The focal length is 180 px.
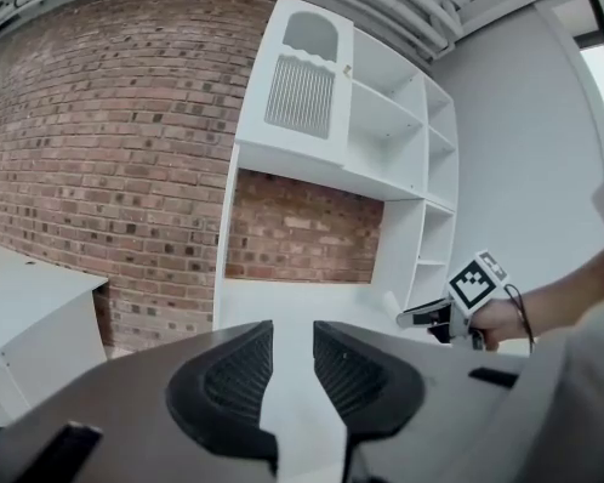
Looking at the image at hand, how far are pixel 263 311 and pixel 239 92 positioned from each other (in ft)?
3.02

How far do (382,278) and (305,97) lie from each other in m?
0.81

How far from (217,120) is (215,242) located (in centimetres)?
51.4

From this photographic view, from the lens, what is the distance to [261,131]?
0.40m

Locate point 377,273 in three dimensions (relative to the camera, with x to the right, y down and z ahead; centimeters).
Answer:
(37.9, 16.3, 88.2)

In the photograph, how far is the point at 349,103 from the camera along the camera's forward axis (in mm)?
469

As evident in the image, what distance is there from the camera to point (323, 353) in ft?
0.33

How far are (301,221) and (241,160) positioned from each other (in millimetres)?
375

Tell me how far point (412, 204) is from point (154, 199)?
1074 millimetres

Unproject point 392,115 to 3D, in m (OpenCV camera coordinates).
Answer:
(0.380, -0.512, 0.621)

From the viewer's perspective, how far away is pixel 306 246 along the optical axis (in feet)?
2.78

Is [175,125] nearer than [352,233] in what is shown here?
Yes

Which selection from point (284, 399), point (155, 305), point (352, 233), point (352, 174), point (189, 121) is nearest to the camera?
point (284, 399)

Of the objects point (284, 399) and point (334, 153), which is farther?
point (334, 153)

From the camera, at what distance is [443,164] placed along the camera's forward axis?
797mm

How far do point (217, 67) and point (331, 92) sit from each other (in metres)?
0.60

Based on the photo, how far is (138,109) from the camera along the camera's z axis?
496 millimetres

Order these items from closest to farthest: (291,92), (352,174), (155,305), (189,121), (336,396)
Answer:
(336,396) → (291,92) → (352,174) → (189,121) → (155,305)

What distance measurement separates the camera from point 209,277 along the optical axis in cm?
72.0

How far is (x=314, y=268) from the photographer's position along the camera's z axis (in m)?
0.88

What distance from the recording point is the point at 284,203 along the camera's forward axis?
78.0 cm

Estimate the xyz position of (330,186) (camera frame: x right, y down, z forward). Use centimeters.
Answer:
(12.4, -23.7, 76.2)

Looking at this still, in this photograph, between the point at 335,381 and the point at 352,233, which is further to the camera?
the point at 352,233
